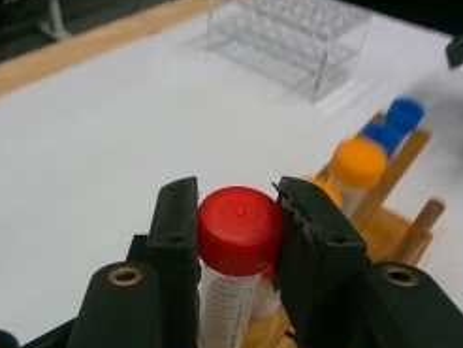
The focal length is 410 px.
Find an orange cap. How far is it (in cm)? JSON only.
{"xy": [358, 162], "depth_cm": 16.5}
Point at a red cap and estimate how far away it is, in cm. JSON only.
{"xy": [239, 226], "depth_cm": 9.4}
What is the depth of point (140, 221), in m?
0.303
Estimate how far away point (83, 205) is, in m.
0.311
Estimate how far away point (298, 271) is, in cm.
8.4
